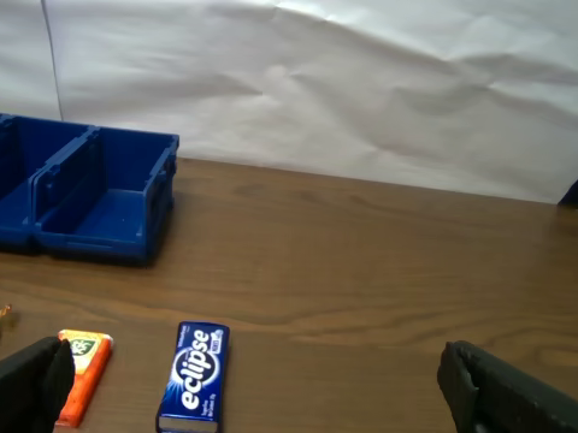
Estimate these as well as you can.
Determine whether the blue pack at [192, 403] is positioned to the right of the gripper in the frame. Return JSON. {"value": false}
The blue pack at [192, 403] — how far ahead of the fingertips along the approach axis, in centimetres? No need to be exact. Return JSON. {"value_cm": 9}
